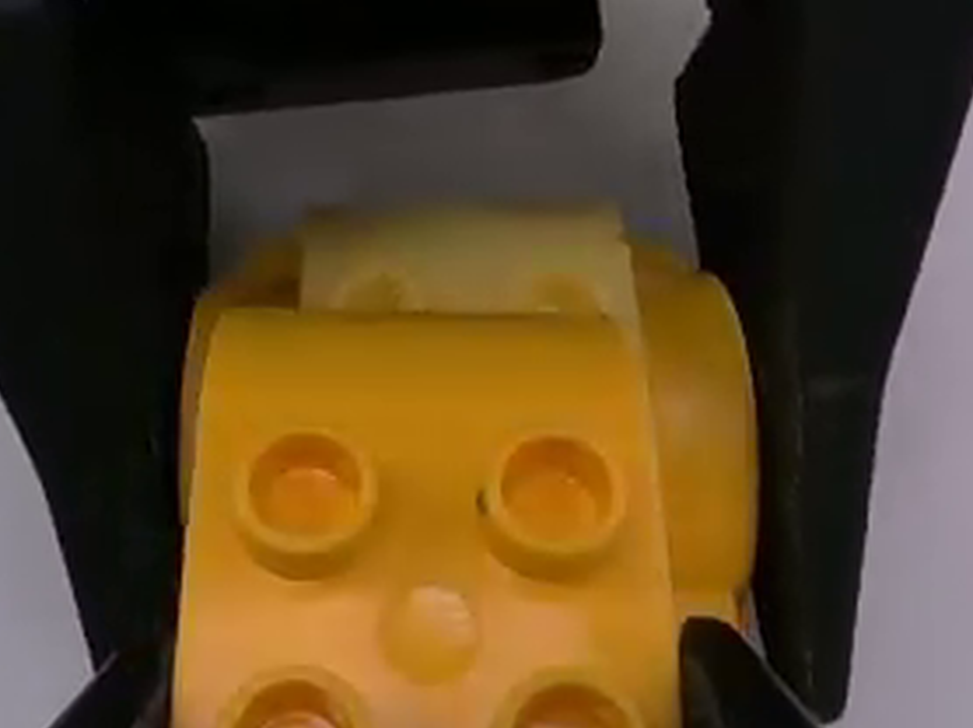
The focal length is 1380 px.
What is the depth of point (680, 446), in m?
0.11
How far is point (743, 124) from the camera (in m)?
0.13
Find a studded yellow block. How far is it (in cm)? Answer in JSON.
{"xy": [470, 425], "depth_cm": 9.5}
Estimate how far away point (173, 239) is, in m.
0.14
